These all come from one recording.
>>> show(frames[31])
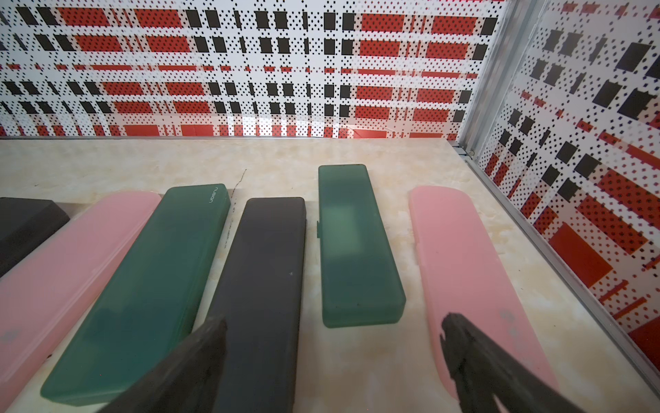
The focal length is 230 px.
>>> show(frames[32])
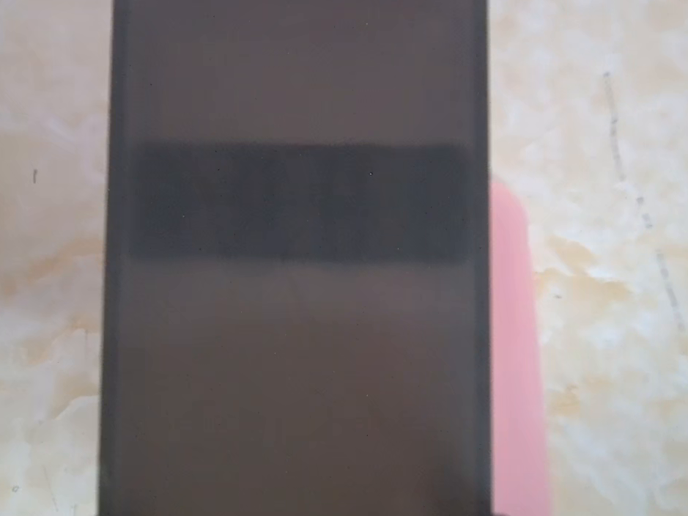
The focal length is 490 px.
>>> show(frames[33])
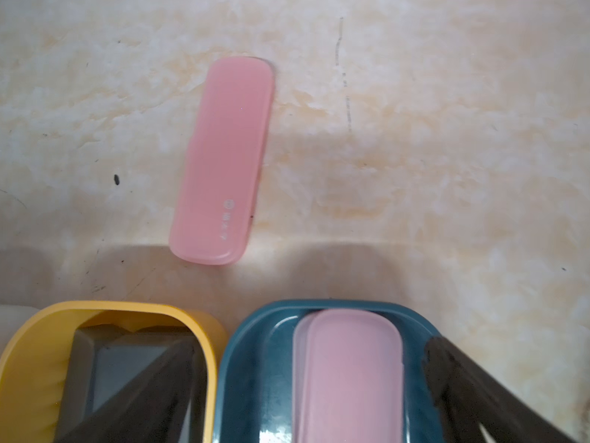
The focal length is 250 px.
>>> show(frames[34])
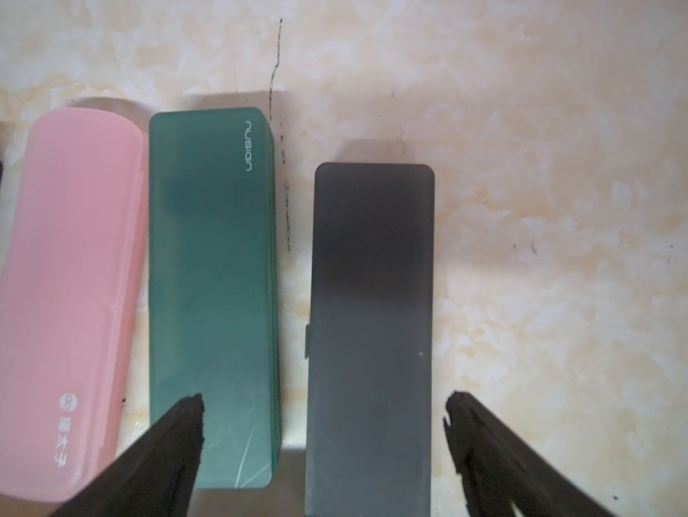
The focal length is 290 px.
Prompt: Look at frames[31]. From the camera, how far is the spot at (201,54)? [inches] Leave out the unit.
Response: 15.8

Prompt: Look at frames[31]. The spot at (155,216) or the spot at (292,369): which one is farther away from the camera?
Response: spot at (155,216)

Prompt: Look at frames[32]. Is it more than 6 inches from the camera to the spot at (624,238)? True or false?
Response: true

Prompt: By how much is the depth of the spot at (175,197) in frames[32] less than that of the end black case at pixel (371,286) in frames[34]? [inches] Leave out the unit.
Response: 3.3

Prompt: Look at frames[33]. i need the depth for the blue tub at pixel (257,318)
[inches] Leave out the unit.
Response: 7.3

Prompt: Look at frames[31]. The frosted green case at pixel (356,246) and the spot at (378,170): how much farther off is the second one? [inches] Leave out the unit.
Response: 6.1

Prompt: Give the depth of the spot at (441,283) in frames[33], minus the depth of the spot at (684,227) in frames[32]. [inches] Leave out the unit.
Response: -2.2

